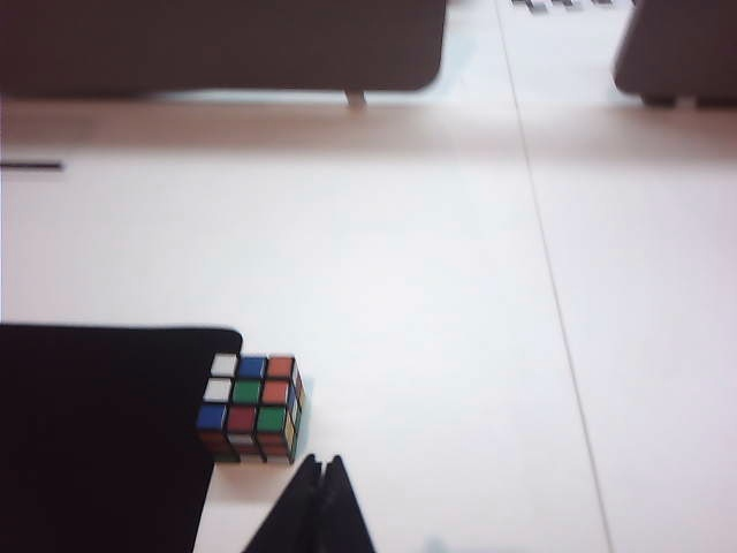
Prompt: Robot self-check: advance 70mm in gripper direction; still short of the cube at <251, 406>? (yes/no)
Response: yes

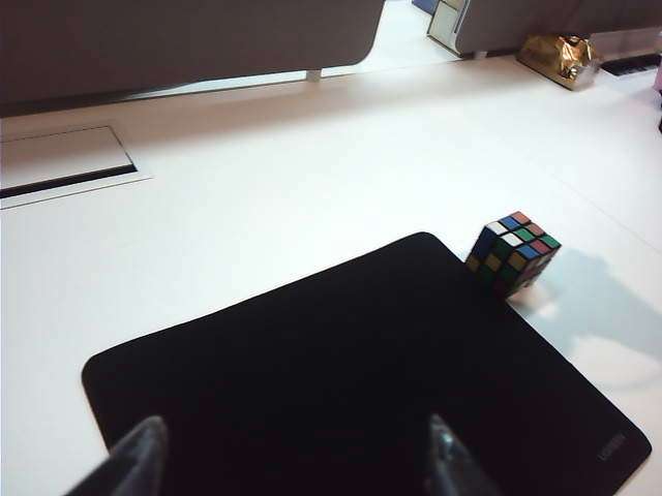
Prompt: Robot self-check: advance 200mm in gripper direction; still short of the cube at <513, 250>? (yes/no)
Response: yes

